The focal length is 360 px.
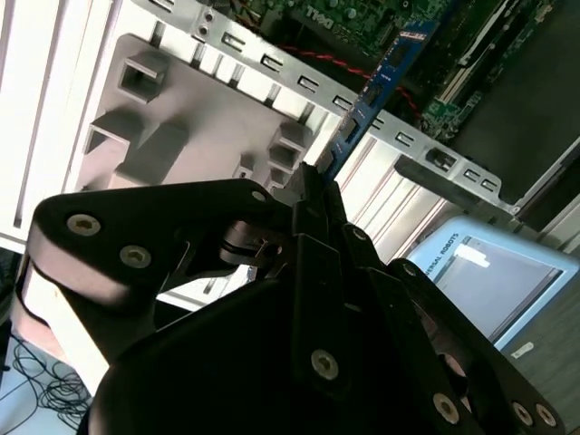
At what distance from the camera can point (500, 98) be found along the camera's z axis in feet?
1.09

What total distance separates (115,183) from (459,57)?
0.889 feet

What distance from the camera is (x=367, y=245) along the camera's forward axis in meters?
0.13

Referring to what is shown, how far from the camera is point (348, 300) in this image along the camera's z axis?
106mm

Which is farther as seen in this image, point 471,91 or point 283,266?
point 471,91

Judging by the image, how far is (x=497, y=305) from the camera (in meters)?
0.49

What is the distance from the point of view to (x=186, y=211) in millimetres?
95

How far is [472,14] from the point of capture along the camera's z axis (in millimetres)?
277

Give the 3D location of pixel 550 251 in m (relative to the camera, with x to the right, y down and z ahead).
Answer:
(0.336, 0.047, 0.456)

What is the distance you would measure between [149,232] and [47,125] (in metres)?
0.37

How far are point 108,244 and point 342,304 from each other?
5.3cm

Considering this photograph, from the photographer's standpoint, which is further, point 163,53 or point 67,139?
point 67,139

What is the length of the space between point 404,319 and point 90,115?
0.38m

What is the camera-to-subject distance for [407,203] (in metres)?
0.43

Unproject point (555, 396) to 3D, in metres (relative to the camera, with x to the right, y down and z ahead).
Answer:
(1.637, 1.114, 2.178)

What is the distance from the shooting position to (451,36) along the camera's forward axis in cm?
29.0

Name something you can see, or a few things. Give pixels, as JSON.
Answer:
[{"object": "green motherboard", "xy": [362, 12]}]

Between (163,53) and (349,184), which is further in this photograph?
(349,184)
